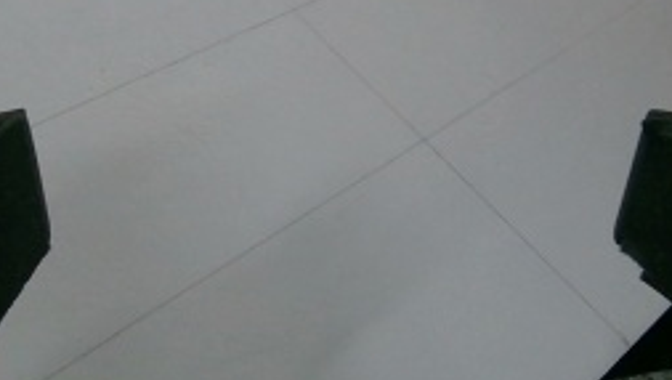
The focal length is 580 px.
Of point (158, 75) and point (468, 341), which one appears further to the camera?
point (158, 75)

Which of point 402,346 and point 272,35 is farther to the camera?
point 272,35

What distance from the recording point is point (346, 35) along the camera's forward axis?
0.902 feet

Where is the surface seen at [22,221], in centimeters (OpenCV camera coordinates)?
(-4.4, 0.5, 7.8)

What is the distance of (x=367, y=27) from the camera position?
28.0cm

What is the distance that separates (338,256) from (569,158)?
115 mm

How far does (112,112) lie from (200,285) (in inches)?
3.34

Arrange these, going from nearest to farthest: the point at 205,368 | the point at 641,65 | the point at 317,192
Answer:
the point at 205,368 < the point at 317,192 < the point at 641,65

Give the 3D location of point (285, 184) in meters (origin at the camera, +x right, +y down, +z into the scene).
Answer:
(-0.020, -0.002, 0.226)

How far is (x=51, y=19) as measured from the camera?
25.1cm

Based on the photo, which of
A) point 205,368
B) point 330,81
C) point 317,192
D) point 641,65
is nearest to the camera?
point 205,368

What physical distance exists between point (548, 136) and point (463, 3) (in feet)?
0.283

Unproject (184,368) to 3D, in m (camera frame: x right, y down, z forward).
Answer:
(-0.049, 0.057, 0.184)

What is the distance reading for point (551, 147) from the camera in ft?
0.848

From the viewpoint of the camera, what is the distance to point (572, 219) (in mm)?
240

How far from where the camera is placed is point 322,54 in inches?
10.46

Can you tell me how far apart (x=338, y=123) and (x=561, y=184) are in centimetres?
9.7

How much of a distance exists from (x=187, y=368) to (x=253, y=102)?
114 mm

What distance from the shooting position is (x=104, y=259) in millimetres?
198

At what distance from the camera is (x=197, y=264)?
0.203m

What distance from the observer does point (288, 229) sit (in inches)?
8.52

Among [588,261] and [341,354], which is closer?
[341,354]

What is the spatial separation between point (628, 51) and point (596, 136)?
6.4 cm
